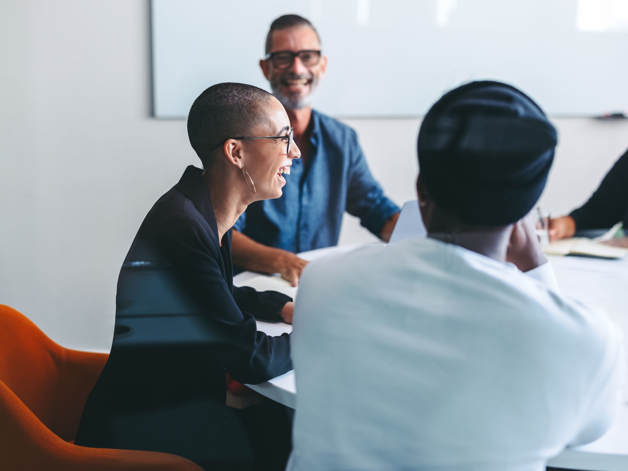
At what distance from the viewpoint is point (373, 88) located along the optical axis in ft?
8.30

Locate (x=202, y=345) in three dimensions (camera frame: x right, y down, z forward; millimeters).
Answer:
(-167, 165, 873)

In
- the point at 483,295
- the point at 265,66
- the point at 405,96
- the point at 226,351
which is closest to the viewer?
the point at 483,295

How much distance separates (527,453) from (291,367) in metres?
0.42

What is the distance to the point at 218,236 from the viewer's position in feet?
2.92

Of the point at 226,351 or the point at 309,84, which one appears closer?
the point at 226,351

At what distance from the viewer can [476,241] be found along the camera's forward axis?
633mm

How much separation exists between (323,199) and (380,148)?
994 millimetres

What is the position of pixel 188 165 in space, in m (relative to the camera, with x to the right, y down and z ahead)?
(-0.18, -0.10, 0.86)

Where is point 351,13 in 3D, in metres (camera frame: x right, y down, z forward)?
(0.16, -0.95, 2.48)

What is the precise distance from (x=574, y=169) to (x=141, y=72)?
2010 mm

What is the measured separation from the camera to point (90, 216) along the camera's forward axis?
43.5 inches

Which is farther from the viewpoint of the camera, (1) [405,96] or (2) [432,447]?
(1) [405,96]

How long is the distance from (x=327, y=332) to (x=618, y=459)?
0.43 m

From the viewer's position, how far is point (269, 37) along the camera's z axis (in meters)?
1.65

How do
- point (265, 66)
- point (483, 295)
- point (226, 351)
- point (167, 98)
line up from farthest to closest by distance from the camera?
1. point (167, 98)
2. point (265, 66)
3. point (226, 351)
4. point (483, 295)

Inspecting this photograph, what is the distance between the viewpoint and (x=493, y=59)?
262cm

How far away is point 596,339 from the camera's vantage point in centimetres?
57

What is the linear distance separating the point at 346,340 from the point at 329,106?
202 cm

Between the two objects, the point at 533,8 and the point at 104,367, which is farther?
the point at 533,8

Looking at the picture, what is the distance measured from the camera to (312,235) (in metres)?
1.62

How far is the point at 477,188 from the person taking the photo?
1.96ft

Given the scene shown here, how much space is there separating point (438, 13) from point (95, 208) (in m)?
2.00
